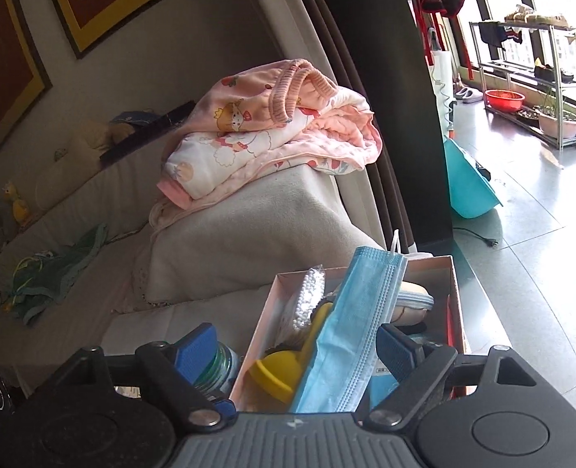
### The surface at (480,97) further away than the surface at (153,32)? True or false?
True.

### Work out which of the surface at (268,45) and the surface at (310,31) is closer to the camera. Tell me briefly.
That would be the surface at (310,31).

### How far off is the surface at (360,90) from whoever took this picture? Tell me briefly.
Roughly 680 mm.

